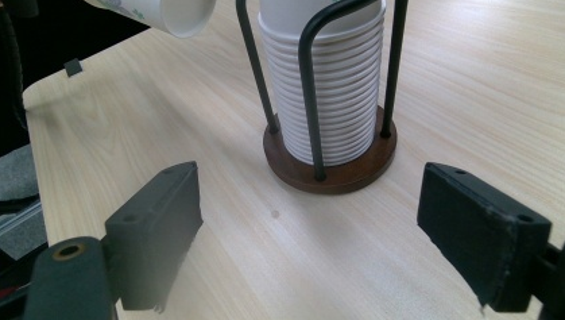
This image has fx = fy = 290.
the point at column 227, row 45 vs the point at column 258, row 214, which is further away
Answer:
the point at column 227, row 45
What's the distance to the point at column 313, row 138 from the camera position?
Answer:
17.7 cm
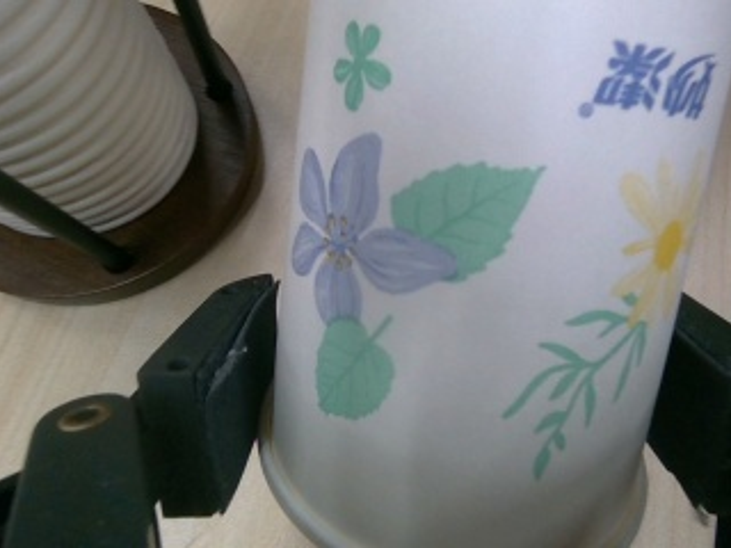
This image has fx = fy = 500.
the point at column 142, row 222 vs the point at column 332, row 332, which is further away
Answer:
the point at column 142, row 222
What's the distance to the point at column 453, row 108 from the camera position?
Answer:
4.6 cm
